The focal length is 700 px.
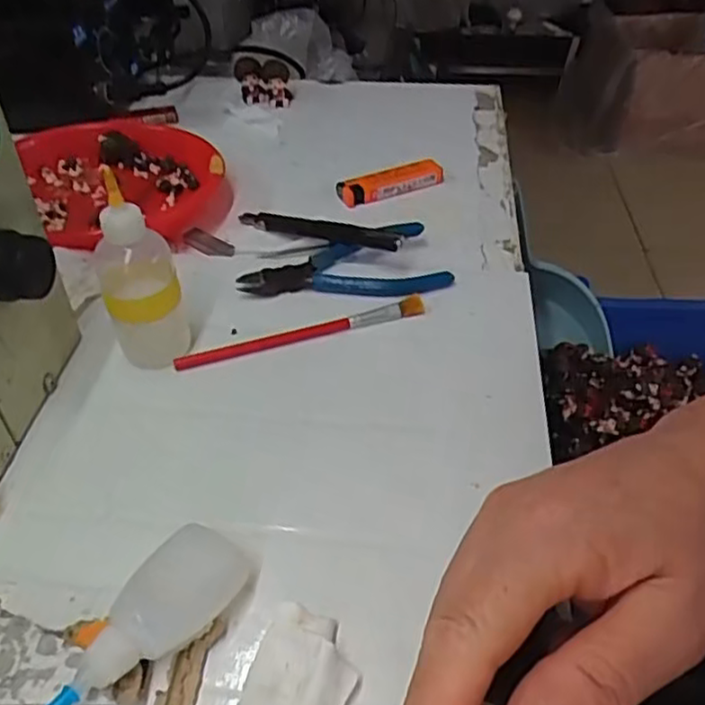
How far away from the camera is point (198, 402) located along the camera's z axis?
14.25 inches

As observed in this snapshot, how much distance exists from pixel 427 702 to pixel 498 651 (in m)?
0.022

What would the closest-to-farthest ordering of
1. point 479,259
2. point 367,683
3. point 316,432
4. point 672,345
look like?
point 367,683
point 316,432
point 479,259
point 672,345

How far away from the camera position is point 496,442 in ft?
1.113

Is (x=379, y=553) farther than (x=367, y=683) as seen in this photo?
Yes

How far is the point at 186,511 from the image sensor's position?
0.313 m

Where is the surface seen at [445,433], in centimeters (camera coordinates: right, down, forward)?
(4.6, 4.0, 34.6)

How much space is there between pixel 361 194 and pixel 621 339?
51.6cm

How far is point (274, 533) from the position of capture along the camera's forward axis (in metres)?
0.306

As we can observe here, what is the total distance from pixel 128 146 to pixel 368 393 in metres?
0.311

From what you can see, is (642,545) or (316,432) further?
(316,432)

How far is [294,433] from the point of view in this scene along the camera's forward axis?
1.147 feet

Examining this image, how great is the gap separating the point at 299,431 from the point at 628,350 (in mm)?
661

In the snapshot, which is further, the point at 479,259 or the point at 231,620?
the point at 479,259

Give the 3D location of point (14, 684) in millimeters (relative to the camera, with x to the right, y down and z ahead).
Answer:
(-120, 118, 250)

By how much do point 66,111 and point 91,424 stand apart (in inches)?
13.03

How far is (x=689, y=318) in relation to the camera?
2.837 feet

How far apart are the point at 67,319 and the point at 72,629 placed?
0.171m

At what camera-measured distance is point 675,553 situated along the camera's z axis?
193 mm

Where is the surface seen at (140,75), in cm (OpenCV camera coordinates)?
(-19.8, -25.8, 65.6)

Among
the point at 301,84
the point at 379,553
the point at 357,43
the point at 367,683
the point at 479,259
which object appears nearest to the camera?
the point at 367,683

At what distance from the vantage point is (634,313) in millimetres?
864

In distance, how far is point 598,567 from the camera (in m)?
0.191
